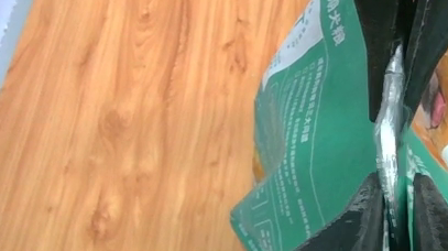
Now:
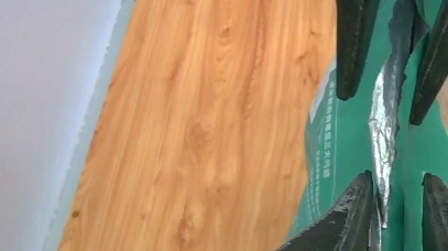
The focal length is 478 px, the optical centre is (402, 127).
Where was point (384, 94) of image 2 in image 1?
moved
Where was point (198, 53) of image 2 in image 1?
[114, 38]
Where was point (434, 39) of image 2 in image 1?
moved
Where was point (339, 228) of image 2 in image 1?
on the gripper
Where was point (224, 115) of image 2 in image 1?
[143, 101]
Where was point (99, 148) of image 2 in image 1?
out of view
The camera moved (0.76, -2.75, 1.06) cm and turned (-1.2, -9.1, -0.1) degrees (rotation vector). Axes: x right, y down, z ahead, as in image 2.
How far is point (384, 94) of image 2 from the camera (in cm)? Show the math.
In image 1: it moved, so can't triangulate
Depth ≈ 15.5 cm
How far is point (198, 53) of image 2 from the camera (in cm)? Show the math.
In image 1: (114, 38)
Lens distortion: small
Without the rotation = (114, 38) rotated by (1.2, 9.1, 0.1) degrees = (208, 34)
Disparity in y = 34 - 53 = -19 px
Pixels from centre = 34 - 127 = -93 px
Depth = (focal length × move down - pixels from centre × move ahead) / disparity = (478 × (-2.75) - (-93) × 1.06) / (-19) = (-1314.5 - (-98.58)) / (-19) = -1215.92 / (-19) = 64.0 cm
